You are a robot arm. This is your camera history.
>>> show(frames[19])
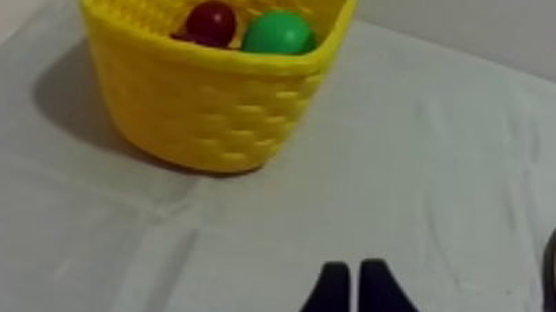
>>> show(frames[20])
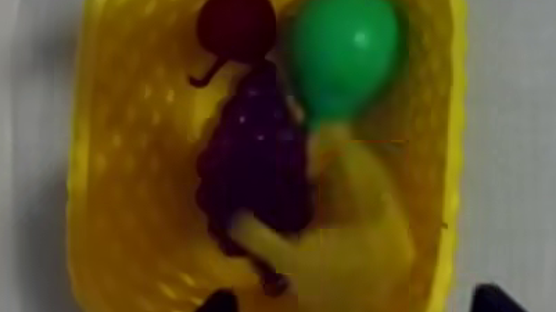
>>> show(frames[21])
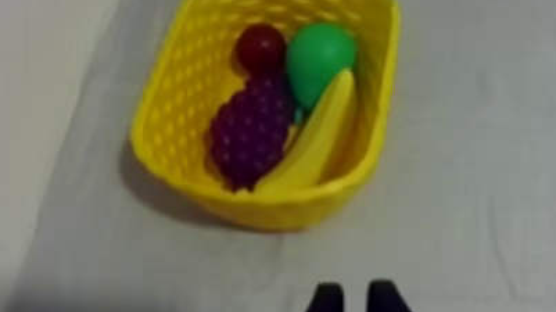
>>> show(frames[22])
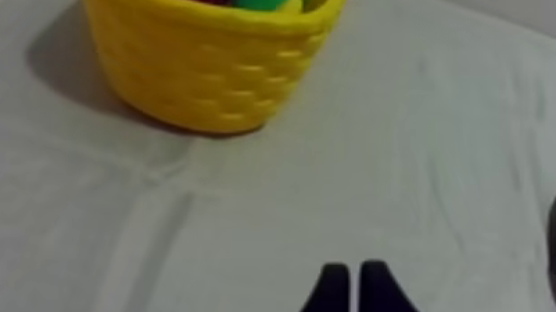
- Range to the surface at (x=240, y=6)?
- 435 millimeters
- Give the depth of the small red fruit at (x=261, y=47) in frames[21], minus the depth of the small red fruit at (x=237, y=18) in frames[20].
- 184 millimeters
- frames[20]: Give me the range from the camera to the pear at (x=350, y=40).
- 272 millimeters
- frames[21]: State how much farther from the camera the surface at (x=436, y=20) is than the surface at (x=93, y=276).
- 89 millimeters
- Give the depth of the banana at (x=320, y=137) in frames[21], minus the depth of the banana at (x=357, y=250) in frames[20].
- 153 millimeters
